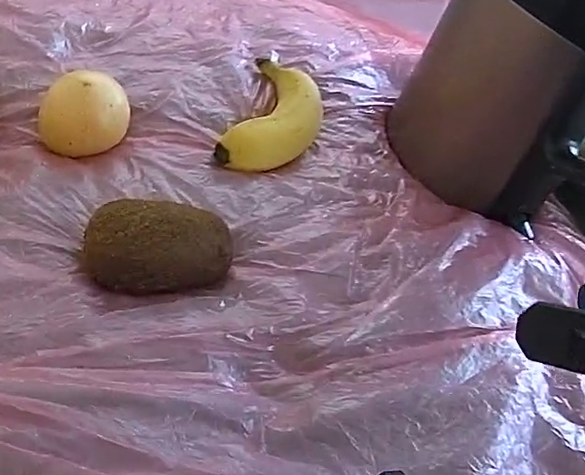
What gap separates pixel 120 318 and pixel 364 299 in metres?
0.117

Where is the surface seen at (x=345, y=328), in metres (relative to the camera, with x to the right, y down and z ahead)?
(0.025, 0.040, 0.253)

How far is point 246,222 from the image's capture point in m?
0.293

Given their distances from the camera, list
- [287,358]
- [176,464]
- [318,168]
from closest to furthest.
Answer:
[176,464] → [287,358] → [318,168]

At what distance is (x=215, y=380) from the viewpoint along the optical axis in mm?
210

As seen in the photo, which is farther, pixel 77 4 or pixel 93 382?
pixel 77 4

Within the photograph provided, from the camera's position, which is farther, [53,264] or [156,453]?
[53,264]

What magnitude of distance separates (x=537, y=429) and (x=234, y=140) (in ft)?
0.725

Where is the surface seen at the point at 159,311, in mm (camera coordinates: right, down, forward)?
(-57, 32, 233)

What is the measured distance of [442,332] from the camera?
0.269 m

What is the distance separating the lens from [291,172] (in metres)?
0.343

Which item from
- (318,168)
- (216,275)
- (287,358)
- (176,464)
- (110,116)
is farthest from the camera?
(318,168)

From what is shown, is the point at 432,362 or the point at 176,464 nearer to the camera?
the point at 176,464

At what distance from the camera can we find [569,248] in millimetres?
374

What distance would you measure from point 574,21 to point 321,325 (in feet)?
0.799

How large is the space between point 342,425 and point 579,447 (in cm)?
13.8

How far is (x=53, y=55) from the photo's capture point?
0.334m

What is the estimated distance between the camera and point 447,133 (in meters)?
0.388

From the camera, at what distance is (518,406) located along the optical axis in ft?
0.822

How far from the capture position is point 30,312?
0.206 meters

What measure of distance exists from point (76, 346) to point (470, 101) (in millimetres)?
298

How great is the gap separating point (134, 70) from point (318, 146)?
0.132 m

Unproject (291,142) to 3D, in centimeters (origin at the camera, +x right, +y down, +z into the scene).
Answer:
(0.1, -5.8, 34.1)
